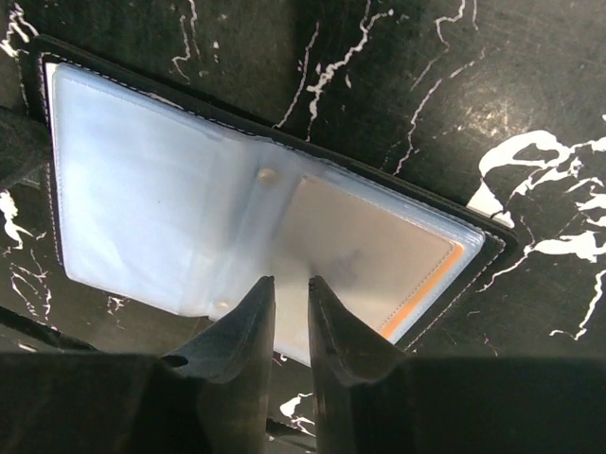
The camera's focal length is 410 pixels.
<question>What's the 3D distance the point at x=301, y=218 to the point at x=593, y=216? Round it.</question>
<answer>9 centimeters</answer>
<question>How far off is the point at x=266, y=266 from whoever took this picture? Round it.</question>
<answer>16 centimeters</answer>
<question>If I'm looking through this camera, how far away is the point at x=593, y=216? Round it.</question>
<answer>12 centimeters</answer>
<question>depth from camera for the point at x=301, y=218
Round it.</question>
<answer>14 centimeters</answer>
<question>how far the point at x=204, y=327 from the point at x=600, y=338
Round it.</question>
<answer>16 centimeters</answer>
